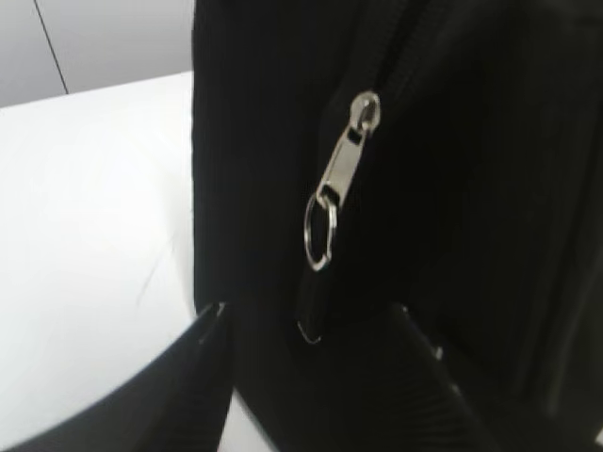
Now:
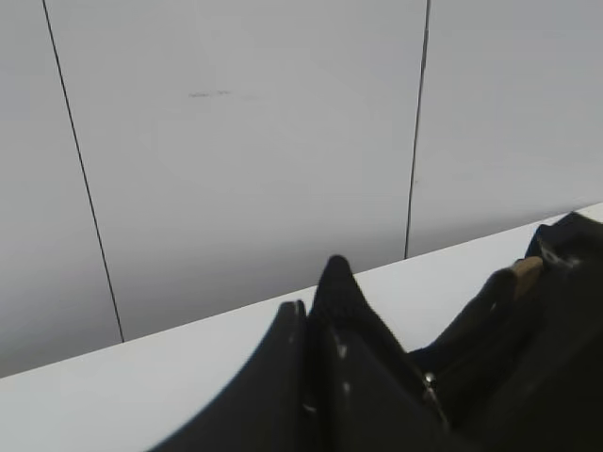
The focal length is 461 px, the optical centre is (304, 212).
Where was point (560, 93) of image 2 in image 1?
out of view
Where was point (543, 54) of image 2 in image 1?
out of view
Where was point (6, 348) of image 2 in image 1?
out of view
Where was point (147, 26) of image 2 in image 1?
out of view
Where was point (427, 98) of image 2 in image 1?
out of view
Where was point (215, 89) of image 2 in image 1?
out of view
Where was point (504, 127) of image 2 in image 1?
out of view
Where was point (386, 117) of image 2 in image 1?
out of view
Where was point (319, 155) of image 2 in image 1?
out of view
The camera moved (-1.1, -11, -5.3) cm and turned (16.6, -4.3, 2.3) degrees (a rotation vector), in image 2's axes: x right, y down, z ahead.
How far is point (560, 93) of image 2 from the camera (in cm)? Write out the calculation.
In image 1: out of view, so can't triangulate
Estimated depth ≈ 58.6 cm
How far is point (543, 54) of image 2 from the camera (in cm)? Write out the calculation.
In image 1: out of view, so can't triangulate
Estimated depth ≈ 55.2 cm
